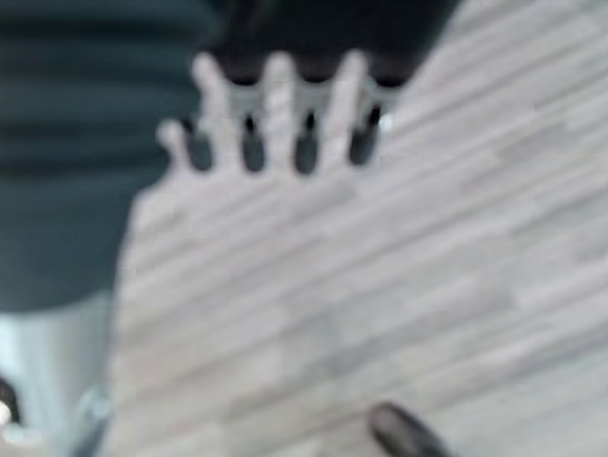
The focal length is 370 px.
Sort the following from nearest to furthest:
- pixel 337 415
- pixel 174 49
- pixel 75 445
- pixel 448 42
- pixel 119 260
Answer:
1. pixel 174 49
2. pixel 119 260
3. pixel 75 445
4. pixel 337 415
5. pixel 448 42

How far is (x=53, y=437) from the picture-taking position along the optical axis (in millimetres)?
160

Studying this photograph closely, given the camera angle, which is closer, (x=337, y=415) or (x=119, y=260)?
(x=119, y=260)

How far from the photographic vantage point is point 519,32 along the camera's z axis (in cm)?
65.1

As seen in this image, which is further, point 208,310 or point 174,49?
point 208,310

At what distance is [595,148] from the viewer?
0.579m

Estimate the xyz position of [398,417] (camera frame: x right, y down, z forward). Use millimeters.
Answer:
(137, 275, 546)

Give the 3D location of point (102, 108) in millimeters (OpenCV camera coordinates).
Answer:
(-48, -28, 86)

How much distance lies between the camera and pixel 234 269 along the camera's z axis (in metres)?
0.651

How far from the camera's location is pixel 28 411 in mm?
120

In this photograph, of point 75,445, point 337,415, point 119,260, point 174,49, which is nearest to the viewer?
point 174,49

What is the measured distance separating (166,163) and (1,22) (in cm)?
4.2

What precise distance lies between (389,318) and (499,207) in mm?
242

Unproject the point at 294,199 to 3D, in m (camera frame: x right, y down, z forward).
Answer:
(-0.018, -0.053, 0.664)

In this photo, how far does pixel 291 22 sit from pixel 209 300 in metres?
0.607

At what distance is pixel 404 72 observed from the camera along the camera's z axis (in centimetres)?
10.9

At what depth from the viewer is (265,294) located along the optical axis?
24.82 inches

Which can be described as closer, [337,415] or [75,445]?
[75,445]

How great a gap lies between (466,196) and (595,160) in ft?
0.614

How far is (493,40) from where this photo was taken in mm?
657

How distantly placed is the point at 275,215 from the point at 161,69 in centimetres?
59.0

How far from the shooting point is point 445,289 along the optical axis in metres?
0.576

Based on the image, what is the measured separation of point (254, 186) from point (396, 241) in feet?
0.896
